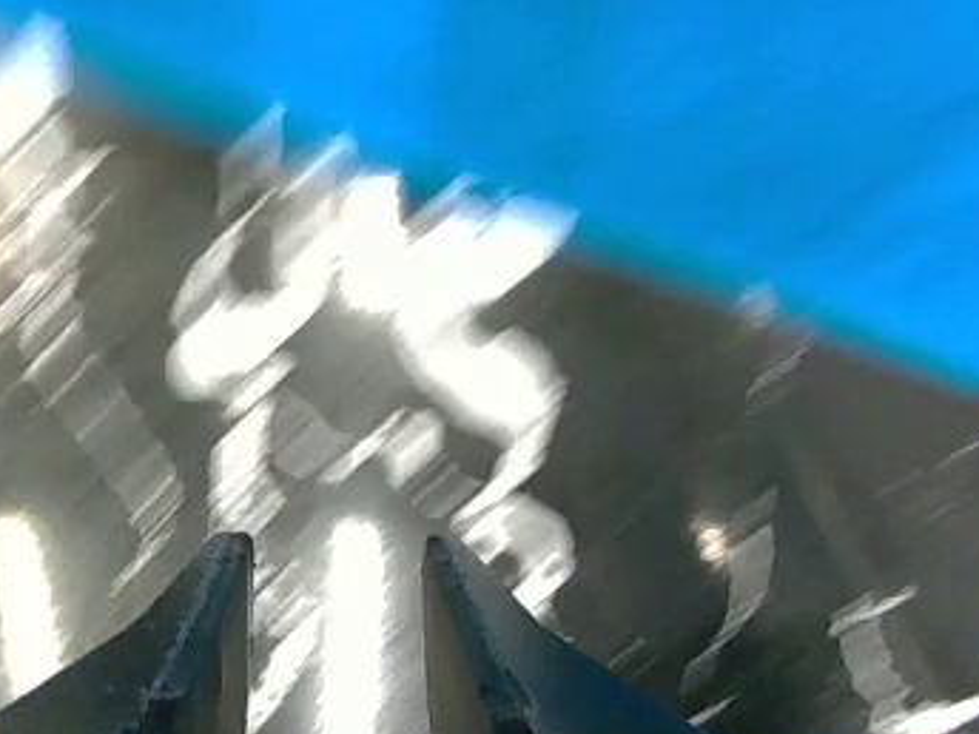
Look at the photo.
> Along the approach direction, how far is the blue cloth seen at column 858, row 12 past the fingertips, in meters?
That'd be 0.069m.
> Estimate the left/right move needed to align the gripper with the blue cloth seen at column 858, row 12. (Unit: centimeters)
Probably 7.7cm to the right.
